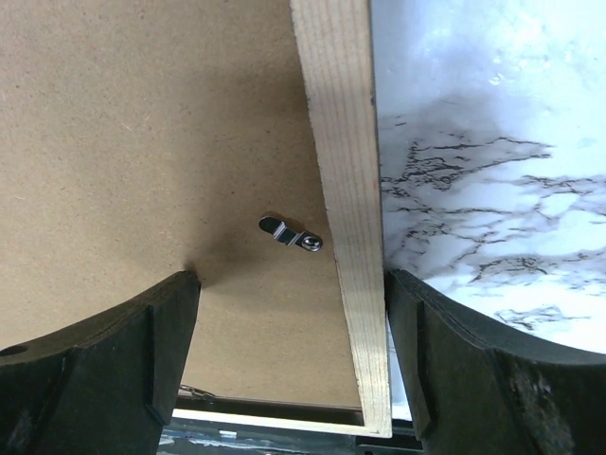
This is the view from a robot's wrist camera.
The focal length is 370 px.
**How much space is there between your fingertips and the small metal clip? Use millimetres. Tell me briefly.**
The gap from the gripper tips to the small metal clip is around 29 millimetres.

